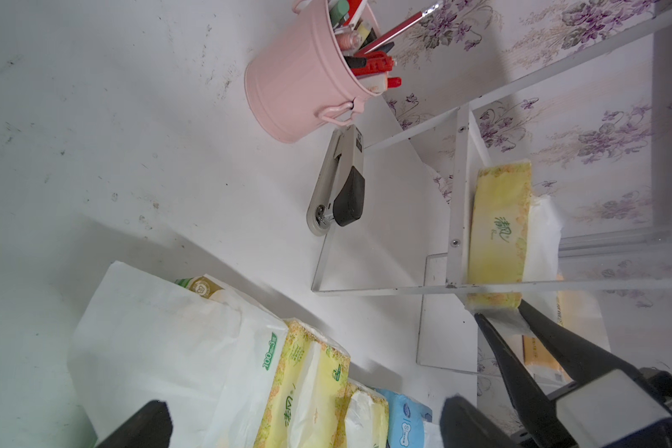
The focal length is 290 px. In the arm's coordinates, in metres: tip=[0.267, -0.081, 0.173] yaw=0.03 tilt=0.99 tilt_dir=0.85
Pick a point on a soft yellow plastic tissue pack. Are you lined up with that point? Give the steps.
Soft yellow plastic tissue pack: at (497, 244)
Spot straight below the gripper: (172, 365)
Error right in the image ≈ 0.186 m
Error up in the image ≈ 0.077 m
Image right, in the arm's axes = (cos(yaw), sin(yaw)) = (cos(0.03), sin(0.03)) = (1.000, 0.030)
Image up, in the arm's axes = (-sin(yaw), cos(yaw)) = (-0.030, 1.000)
Move = error right × image right + error up × image up = 0.186 × (1.000, 0.030) + 0.077 × (-0.030, 1.000) = (0.184, 0.083) m
Target = tip + move = (0.267, -0.081) + (0.184, 0.083) = (0.451, 0.002) m
Length of the move = √(0.184² + 0.083²) = 0.202 m
Lined up (within 0.02 m)? 0.202 ≥ 0.02, so no
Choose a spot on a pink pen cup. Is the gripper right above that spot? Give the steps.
Pink pen cup: at (303, 87)
Spot straight below the gripper: (172, 365)
Error right in the image ≈ 0.087 m
Error up in the image ≈ 0.216 m
Image right, in the arm's axes = (cos(yaw), sin(yaw)) = (cos(0.03), sin(0.03)) = (1.000, 0.030)
Image up, in the arm's axes = (-sin(yaw), cos(yaw)) = (-0.030, 1.000)
Move = error right × image right + error up × image up = 0.087 × (1.000, 0.030) + 0.216 × (-0.030, 1.000) = (0.081, 0.219) m
Target = tip + move = (0.267, -0.081) + (0.081, 0.219) = (0.348, 0.138) m
Length of the move = √(0.081² + 0.219²) = 0.233 m
Lined up (within 0.02 m)? 0.233 ≥ 0.02, so no
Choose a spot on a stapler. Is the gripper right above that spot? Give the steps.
Stapler: at (337, 202)
Spot straight below the gripper: (172, 365)
Error right in the image ≈ 0.168 m
Error up in the image ≈ 0.142 m
Image right, in the arm's axes = (cos(yaw), sin(yaw)) = (cos(0.03), sin(0.03)) = (1.000, 0.030)
Image up, in the arm's axes = (-sin(yaw), cos(yaw)) = (-0.030, 1.000)
Move = error right × image right + error up × image up = 0.168 × (1.000, 0.030) + 0.142 × (-0.030, 1.000) = (0.164, 0.147) m
Target = tip + move = (0.267, -0.081) + (0.164, 0.147) = (0.431, 0.066) m
Length of the move = √(0.164² + 0.147²) = 0.220 m
Lined up (within 0.02 m)? 0.220 ≥ 0.02, so no
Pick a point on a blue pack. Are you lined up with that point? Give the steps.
Blue pack: at (410, 413)
Spot straight below the gripper: (172, 365)
Error right in the image ≈ 0.284 m
Error up in the image ≈ -0.087 m
Image right, in the arm's axes = (cos(yaw), sin(yaw)) = (cos(0.03), sin(0.03)) = (1.000, 0.030)
Image up, in the arm's axes = (-sin(yaw), cos(yaw)) = (-0.030, 1.000)
Move = error right × image right + error up × image up = 0.284 × (1.000, 0.030) + (-0.087) × (-0.030, 1.000) = (0.287, -0.078) m
Target = tip + move = (0.267, -0.081) + (0.287, -0.078) = (0.554, -0.159) m
Length of the move = √(0.287² + (-0.078)²) = 0.297 m
Lined up (within 0.02 m)? 0.297 ≥ 0.02, so no
